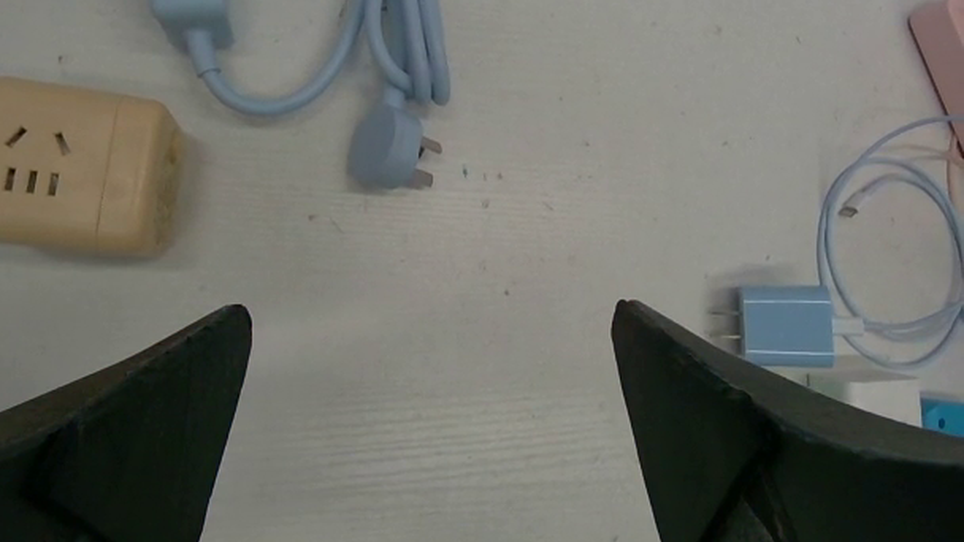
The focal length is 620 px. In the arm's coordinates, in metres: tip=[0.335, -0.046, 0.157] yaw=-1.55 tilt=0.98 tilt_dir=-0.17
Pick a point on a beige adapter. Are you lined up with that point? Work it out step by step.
Beige adapter: pixel (73, 167)
Where the gripper would land if lowered straight down: (361, 293)
Gap right in the image: about -0.104 m
Gap up in the image: about 0.044 m
Image right, in the arm's axes = (cos(yaw), sin(yaw)) = (cos(-1.55), sin(-1.55)) = (0.021, -1.000)
Image up, in the arm's axes = (-sin(yaw), cos(yaw)) = (1.000, 0.021)
Move = gap right * image right + gap up * image up = -0.104 * (0.021, -1.000) + 0.044 * (1.000, 0.021) = (0.042, 0.105) m
Target = tip + move = (0.335, -0.046) + (0.042, 0.105) = (0.377, 0.059) m
Length of the move = sqrt(0.042^2 + 0.105^2) = 0.113 m
Lined up (within 0.02 m)? 0.113 >= 0.02, so no
